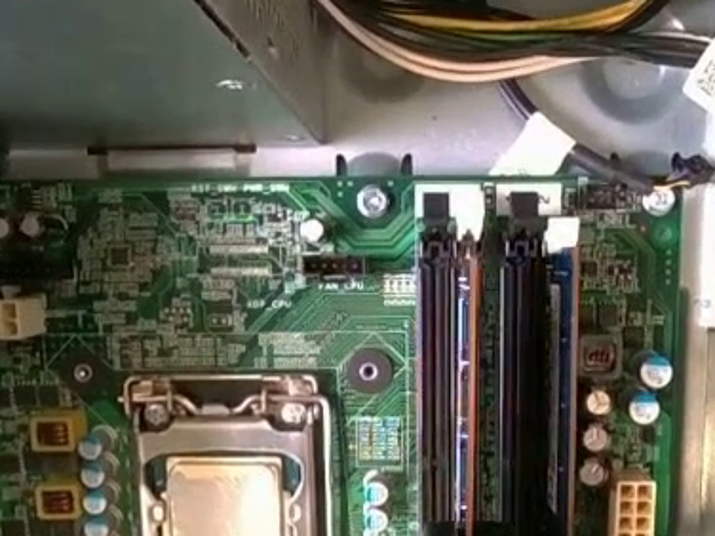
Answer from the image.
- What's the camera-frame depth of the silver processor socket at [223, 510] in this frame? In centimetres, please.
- ~19.4cm
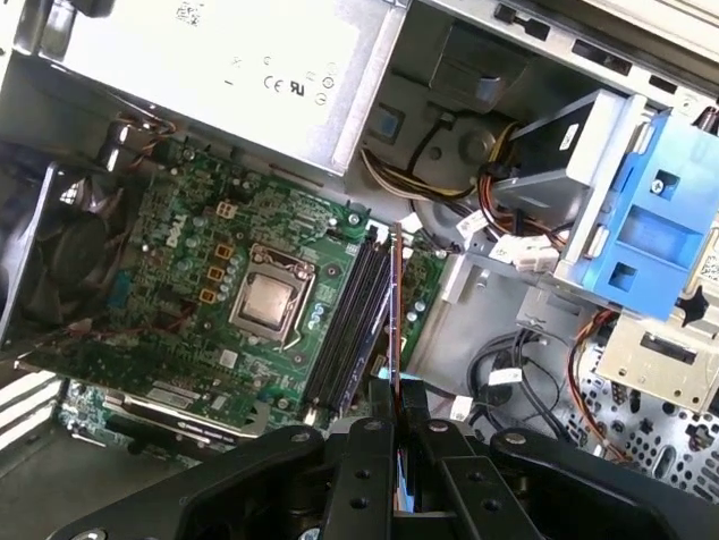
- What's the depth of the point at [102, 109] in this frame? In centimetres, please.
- ~25.2cm
